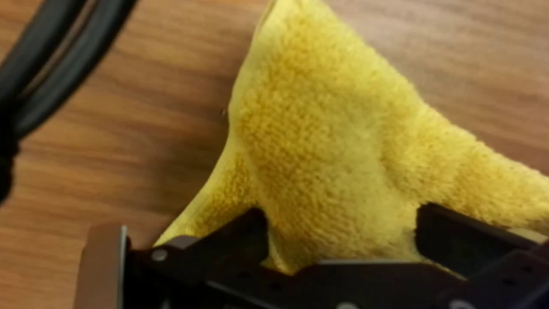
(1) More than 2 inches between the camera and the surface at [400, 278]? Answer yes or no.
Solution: yes
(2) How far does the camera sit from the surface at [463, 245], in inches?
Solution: 4.5 inches
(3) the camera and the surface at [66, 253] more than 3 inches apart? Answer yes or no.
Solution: yes
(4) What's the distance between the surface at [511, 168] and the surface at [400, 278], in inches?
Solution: 3.2 inches
